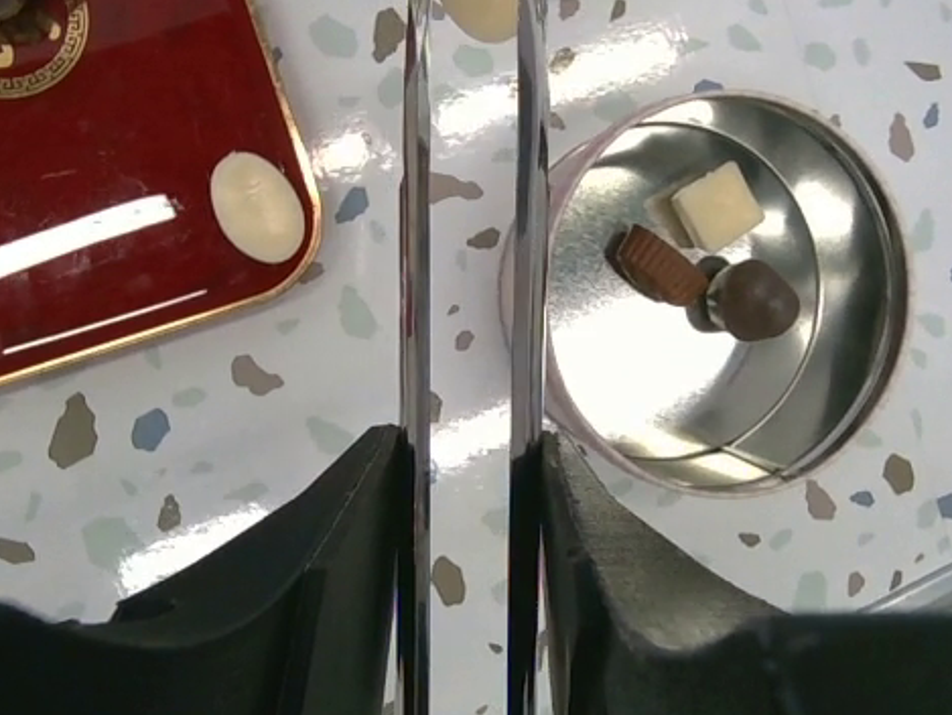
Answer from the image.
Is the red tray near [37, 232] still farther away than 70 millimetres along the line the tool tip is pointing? yes
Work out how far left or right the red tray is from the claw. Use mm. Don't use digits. left: one hundred fifty-five millimetres
